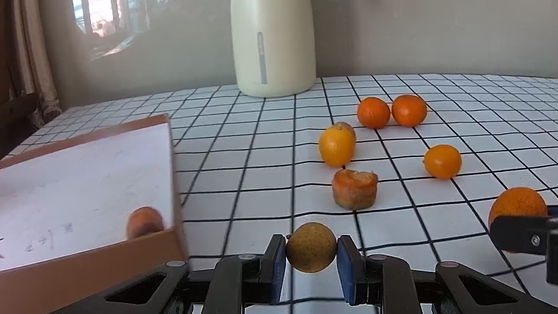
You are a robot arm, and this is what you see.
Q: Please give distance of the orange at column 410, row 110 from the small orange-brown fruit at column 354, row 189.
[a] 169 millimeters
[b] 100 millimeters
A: [a]
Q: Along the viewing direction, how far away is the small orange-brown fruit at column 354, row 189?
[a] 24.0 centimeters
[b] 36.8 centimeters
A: [a]
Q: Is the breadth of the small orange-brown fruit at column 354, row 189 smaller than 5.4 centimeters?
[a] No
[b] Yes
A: [b]
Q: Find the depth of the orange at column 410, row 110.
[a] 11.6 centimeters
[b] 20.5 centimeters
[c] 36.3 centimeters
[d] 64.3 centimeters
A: [c]
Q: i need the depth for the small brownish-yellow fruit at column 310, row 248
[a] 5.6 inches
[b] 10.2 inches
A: [a]
